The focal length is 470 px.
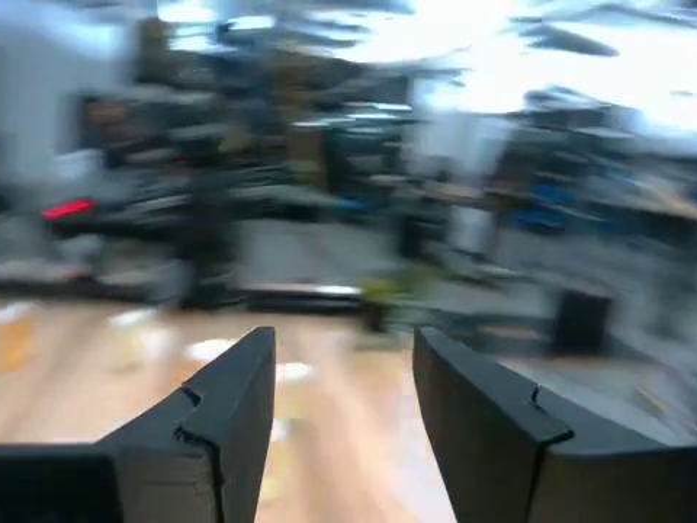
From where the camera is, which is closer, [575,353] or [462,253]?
[575,353]

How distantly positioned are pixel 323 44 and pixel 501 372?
3605 millimetres

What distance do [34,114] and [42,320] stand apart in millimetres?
2720

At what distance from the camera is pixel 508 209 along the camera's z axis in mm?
3983

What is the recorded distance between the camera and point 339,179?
3640mm

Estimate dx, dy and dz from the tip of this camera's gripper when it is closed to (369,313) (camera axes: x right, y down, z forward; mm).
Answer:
(30, 60, 626)

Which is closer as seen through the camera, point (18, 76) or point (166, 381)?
point (166, 381)

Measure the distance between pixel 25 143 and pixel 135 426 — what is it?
3.35 meters

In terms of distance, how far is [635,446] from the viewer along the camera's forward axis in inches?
2.37

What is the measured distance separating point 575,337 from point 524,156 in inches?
56.38

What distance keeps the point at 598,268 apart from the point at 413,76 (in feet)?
6.80

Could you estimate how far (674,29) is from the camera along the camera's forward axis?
11.126 feet

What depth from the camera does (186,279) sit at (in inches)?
28.36

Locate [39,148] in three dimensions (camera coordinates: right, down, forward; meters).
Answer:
(-1.882, -0.688, 2.717)

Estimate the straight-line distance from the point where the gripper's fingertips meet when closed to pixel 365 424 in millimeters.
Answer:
407

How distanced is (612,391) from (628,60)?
2295mm

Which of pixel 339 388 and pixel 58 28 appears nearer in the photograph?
pixel 339 388

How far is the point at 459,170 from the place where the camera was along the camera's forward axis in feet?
12.71

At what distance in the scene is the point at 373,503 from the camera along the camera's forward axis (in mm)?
377

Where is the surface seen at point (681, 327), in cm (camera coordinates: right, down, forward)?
(229.1, 45.7, 344.1)

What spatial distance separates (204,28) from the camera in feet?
9.99

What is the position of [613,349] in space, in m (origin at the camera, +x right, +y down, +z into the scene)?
(1.868, 0.623, 3.493)

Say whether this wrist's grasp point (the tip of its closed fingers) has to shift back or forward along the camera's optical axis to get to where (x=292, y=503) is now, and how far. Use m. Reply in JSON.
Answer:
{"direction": "forward", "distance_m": 0.251}

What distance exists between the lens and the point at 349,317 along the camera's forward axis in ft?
2.63

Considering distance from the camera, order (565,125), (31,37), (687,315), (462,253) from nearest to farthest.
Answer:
(31,37)
(687,315)
(565,125)
(462,253)

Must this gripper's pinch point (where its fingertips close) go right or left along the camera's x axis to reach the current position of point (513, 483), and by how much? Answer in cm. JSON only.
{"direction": "right", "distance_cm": 2.2}

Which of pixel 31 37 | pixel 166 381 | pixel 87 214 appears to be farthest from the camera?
pixel 31 37
